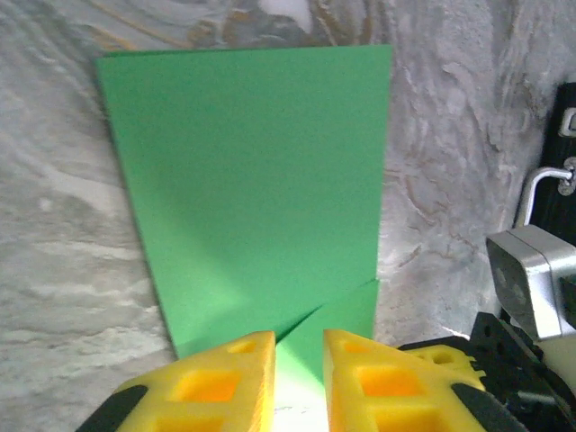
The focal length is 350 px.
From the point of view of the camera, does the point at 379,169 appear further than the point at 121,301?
Yes

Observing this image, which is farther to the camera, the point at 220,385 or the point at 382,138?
the point at 382,138

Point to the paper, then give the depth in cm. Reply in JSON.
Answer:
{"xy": [261, 180], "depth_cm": 11.7}

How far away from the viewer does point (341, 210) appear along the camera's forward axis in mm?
149

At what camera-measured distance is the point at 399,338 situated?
21.8cm

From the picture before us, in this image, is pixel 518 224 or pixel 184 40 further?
pixel 518 224

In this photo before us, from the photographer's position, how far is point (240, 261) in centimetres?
11.8

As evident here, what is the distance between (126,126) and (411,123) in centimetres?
13.5

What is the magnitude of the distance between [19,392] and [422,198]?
7.36 inches

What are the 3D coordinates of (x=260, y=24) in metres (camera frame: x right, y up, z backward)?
(-0.009, 0.057, -0.104)

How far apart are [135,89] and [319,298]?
107mm

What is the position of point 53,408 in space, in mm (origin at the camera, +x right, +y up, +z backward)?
(-60, -48, -88)

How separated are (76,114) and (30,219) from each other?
0.98 inches

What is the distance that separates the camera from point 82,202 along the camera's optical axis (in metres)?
0.082

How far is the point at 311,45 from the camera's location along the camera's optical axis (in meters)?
0.119

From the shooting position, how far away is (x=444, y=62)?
0.597 feet

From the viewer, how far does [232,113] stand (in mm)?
104

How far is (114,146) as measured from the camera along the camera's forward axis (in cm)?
8.4
